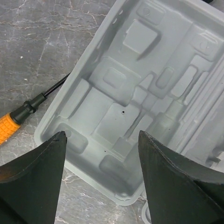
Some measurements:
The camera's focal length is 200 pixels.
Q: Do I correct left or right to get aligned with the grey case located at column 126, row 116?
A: right
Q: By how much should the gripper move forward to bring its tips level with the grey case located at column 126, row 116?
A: 41 millimeters
